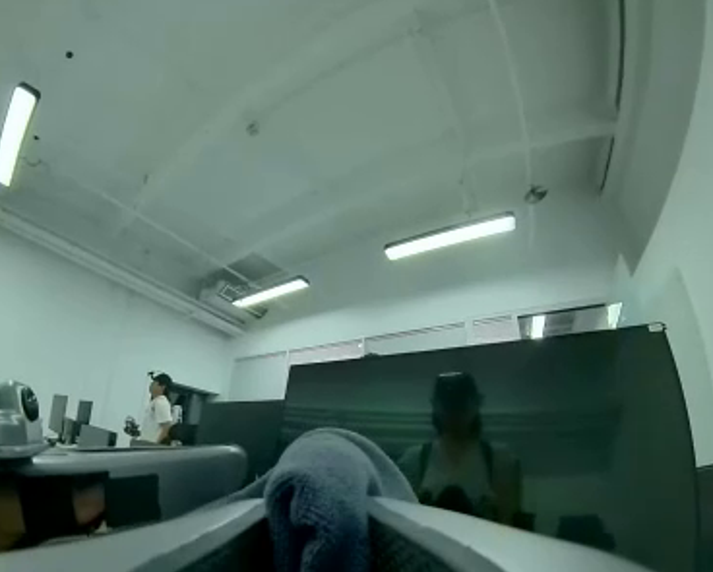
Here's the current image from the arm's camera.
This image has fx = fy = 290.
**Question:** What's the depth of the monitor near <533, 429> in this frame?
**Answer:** 13.0in.

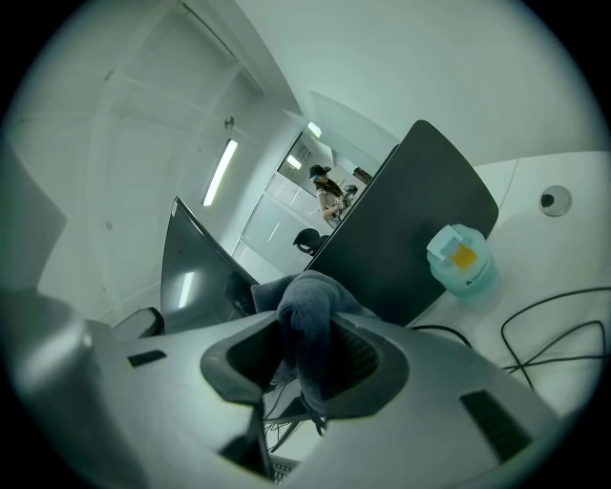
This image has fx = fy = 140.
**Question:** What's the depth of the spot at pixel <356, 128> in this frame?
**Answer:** 62.0in.

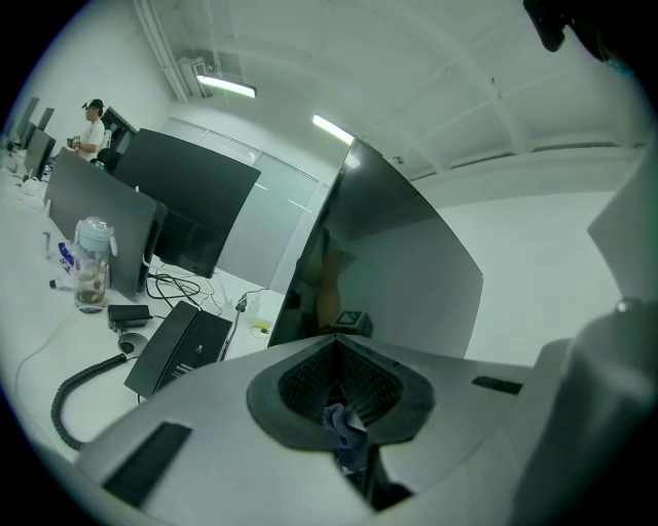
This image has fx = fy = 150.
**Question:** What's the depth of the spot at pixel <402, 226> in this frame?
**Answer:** 8.7in.

